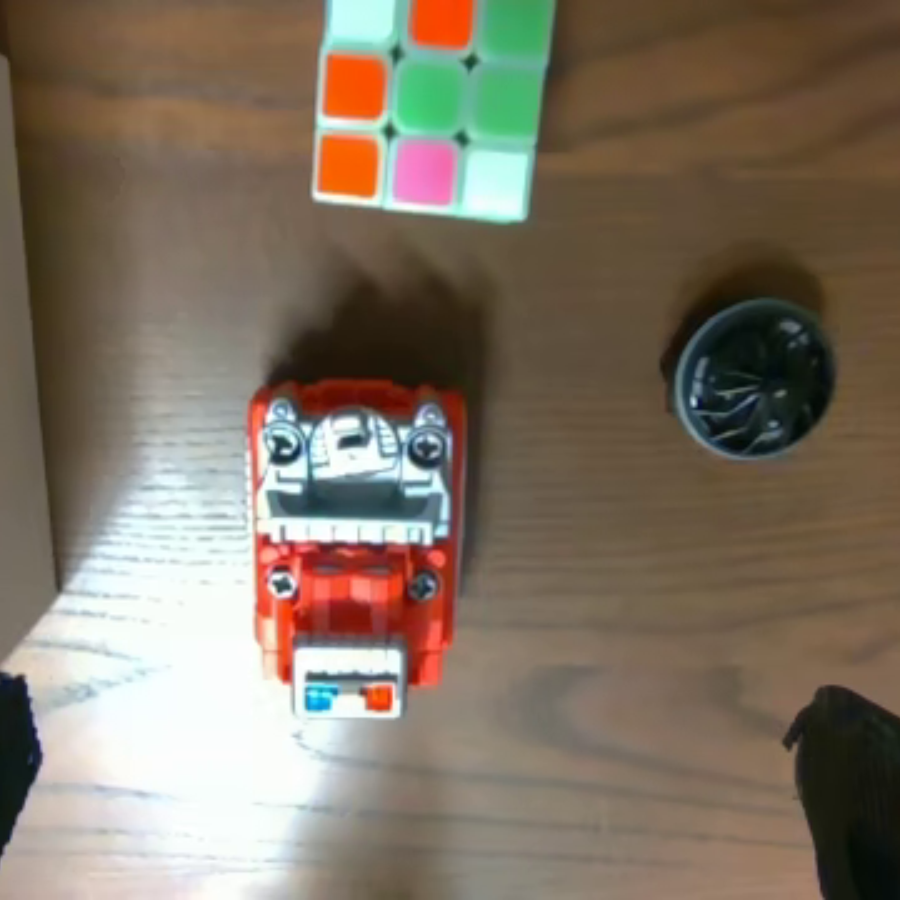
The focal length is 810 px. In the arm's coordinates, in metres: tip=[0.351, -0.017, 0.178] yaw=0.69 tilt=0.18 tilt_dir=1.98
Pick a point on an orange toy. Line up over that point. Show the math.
Orange toy: at (358, 441)
Going straight down, the gripper lands at: (384, 448)
Error right in the image ≈ -0.007 m
Error up in the image ≈ 0.002 m
Image right, in the arm's axes = (cos(yaw), sin(yaw)) = (cos(0.69), sin(0.69)) = (0.771, 0.637)
Image up, in the arm's axes = (-sin(yaw), cos(yaw)) = (-0.637, 0.771)
Move = error right * image right + error up * image up = -0.007 * (0.771, 0.637) + 0.002 * (-0.637, 0.771) = (-0.007, -0.003) m
Target = tip + move = (0.351, -0.017) + (-0.007, -0.003) = (0.344, -0.020) m
Length of the move = sqrt((-0.007)^2 + (-0.003)^2) = 0.008 m
Already lined up (within 0.02 m)? 0.008 < 0.02, so yes
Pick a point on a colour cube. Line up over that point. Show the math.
Colour cube: at (431, 63)
Going straight down, the gripper lands at: (384, 448)
Error right in the image ≈ 0.012 m
Error up in the image ≈ 0.098 m
Image right, in the arm's axes = (cos(yaw), sin(yaw)) = (cos(0.69), sin(0.69)) = (0.771, 0.637)
Image up, in the arm's axes = (-sin(yaw), cos(yaw)) = (-0.637, 0.771)
Move = error right * image right + error up * image up = 0.012 * (0.771, 0.637) + 0.098 * (-0.637, 0.771) = (-0.053, 0.083) m
Target = tip + move = (0.351, -0.017) + (-0.053, 0.083) = (0.298, 0.066) m
Length of the move = sqrt((-0.053)^2 + 0.083^2) = 0.098 m
Already lined up (within 0.02 m)? 0.098 >= 0.02, so no
